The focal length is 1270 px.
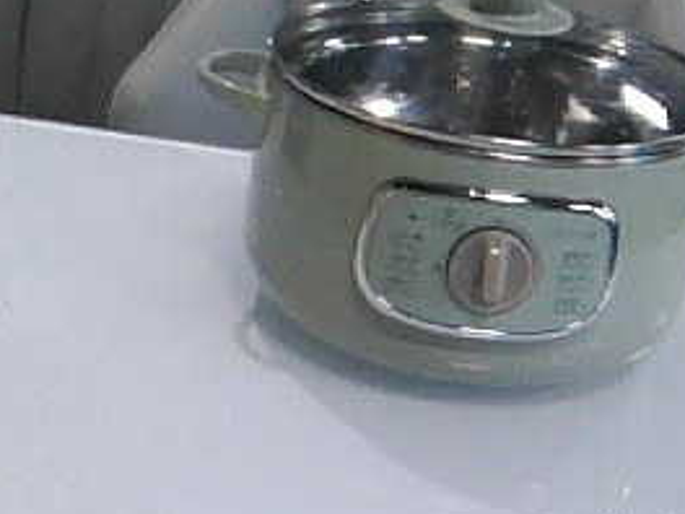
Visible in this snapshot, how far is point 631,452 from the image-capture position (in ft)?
2.023

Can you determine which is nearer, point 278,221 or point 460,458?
point 460,458

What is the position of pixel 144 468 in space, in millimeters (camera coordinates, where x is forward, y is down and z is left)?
(561, 94, 88)

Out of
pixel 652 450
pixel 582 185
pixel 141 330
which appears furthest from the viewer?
pixel 141 330

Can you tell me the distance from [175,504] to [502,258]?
18.2 centimetres

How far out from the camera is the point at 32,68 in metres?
1.555

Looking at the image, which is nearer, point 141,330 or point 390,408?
point 390,408

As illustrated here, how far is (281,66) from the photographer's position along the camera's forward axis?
63.2 cm

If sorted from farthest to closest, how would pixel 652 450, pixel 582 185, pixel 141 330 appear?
pixel 141 330
pixel 652 450
pixel 582 185

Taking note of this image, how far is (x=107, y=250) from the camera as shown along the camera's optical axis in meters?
0.744

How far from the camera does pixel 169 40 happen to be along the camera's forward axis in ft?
3.214

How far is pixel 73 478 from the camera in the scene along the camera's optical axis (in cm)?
54.9

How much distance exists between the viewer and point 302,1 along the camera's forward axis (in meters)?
1.019

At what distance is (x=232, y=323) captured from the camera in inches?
27.01

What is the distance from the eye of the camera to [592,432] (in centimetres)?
62.9

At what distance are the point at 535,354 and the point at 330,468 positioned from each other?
11.4cm

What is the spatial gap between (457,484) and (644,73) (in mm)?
248

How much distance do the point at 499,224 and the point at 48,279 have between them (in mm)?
270

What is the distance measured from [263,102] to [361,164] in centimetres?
8.3

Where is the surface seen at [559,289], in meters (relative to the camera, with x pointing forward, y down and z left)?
(0.591, 0.015, -0.100)

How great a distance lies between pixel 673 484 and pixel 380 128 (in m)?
0.216

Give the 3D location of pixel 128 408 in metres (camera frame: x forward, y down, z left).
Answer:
(0.602, 0.072, 0.102)

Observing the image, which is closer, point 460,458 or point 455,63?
point 460,458
